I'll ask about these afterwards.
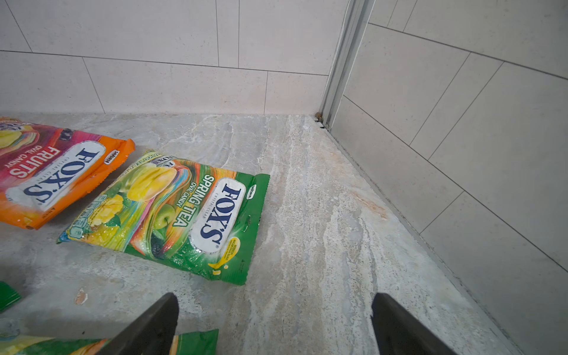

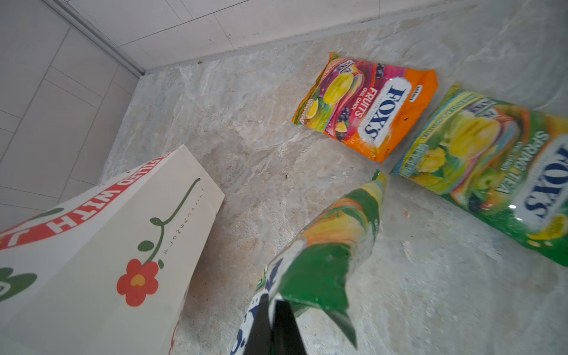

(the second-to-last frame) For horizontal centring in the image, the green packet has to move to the right.
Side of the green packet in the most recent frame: right.
